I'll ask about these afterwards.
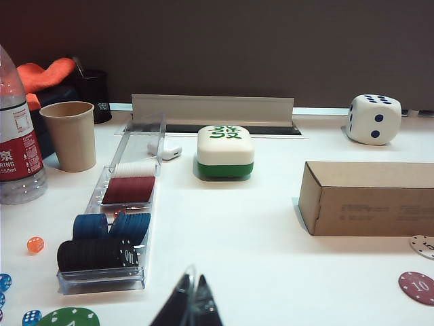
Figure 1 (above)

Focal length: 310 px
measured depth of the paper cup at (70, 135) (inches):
17.7
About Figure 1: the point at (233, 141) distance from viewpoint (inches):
18.0
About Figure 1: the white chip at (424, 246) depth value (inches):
13.8
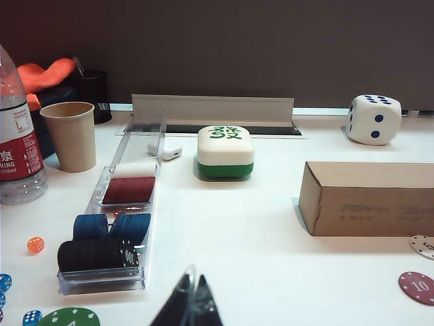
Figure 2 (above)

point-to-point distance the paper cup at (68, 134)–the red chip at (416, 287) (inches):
18.4
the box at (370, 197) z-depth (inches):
13.5
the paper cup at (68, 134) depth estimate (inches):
17.7
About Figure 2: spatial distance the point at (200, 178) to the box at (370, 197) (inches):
9.4
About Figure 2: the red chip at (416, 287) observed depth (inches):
11.8
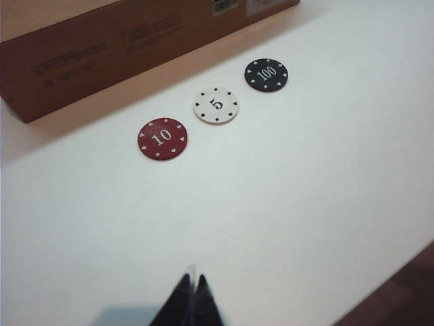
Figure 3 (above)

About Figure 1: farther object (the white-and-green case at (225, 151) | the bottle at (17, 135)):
white-and-green case
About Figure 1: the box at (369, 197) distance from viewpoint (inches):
13.5
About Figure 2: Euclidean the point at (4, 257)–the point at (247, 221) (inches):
10.6
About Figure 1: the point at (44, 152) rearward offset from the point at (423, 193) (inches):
6.8
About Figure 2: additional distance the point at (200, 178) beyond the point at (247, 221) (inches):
3.6
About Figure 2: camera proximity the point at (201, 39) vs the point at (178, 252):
point at (178, 252)
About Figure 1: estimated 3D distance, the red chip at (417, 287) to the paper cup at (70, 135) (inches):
18.4
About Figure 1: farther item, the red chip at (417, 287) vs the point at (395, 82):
point at (395, 82)
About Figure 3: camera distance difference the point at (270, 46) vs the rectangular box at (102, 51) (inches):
2.1
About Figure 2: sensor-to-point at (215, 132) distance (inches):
19.1
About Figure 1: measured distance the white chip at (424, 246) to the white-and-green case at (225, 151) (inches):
10.6
